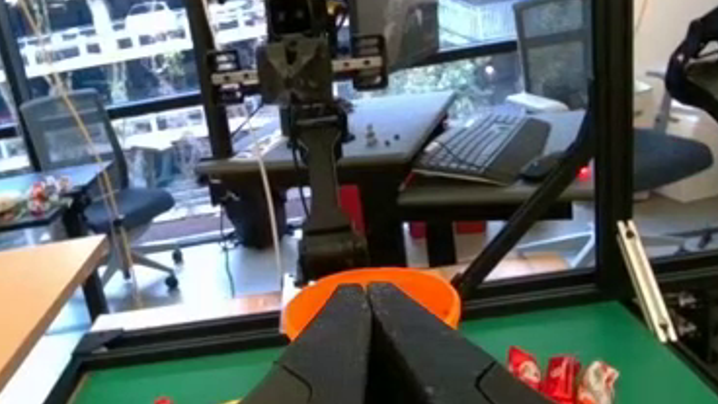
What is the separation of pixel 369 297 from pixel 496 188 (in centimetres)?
107.2

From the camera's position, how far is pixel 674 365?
2.351ft

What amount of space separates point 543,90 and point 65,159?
2470 mm

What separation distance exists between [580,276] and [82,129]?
2.823m

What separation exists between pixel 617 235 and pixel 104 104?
2.921 metres

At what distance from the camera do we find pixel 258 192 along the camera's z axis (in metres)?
1.278

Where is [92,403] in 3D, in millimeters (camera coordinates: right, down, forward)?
(-332, 251, 751)

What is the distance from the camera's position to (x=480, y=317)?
2.812 feet

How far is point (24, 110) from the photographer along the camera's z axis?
305.5 centimetres

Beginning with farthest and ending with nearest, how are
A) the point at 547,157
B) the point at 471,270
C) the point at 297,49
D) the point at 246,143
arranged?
the point at 246,143 → the point at 547,157 → the point at 471,270 → the point at 297,49

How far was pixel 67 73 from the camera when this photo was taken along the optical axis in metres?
3.170

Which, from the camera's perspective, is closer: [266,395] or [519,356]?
[266,395]

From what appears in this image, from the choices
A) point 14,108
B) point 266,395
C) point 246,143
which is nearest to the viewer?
point 266,395

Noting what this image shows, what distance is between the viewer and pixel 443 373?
0.237 ft

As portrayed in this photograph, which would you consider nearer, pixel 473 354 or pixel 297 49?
pixel 473 354

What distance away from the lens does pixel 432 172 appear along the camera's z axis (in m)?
1.226

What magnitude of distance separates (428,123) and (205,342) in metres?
0.741

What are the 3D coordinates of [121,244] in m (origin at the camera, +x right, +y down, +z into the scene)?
(-1.090, 0.197, 2.795)

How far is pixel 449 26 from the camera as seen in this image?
345.3cm

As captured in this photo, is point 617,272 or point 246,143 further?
point 246,143

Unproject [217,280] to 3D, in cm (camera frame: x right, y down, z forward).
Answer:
(-72.9, 39.9, 317.5)

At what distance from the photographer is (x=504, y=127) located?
1.450 metres

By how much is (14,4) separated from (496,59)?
8.381 ft
